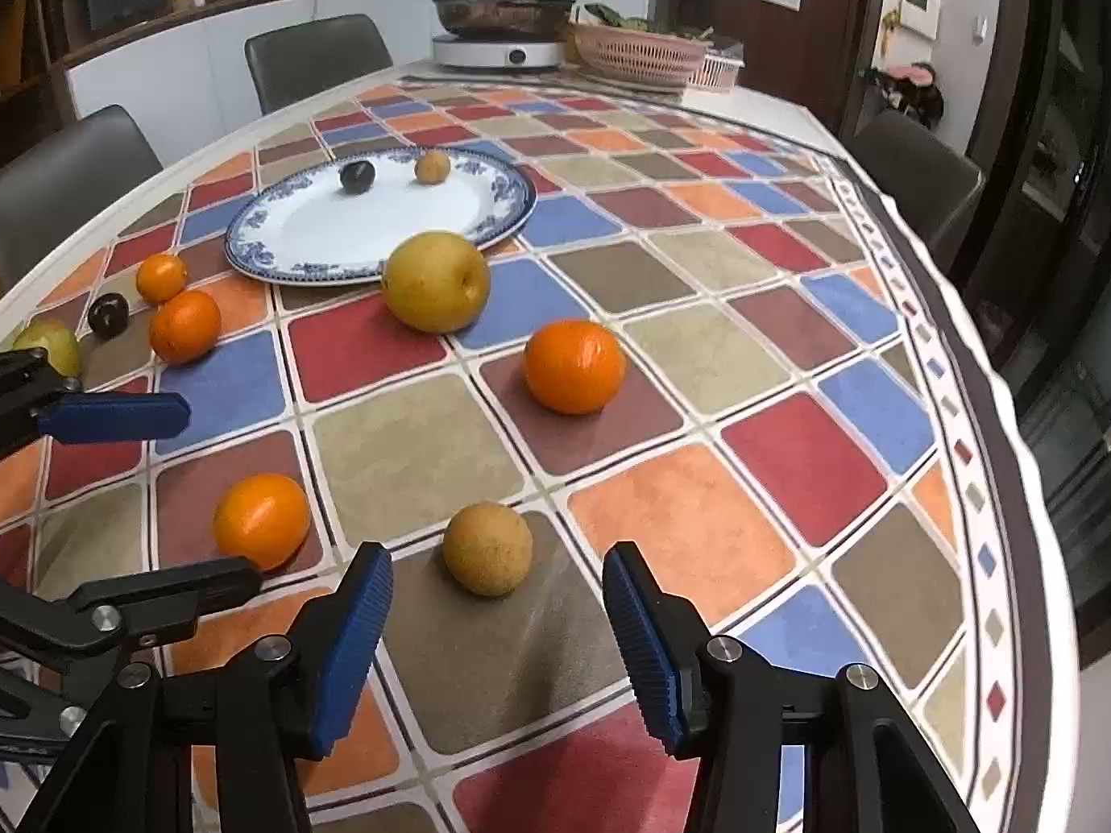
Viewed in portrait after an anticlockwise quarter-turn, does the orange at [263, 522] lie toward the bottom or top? Bottom
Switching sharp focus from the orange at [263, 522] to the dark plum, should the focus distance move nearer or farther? Farther
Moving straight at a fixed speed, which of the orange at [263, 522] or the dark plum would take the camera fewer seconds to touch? The orange
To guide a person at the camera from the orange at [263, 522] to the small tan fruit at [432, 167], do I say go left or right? Right
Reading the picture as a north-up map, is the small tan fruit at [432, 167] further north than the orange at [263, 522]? Yes
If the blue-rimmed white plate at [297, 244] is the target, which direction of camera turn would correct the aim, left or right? Left
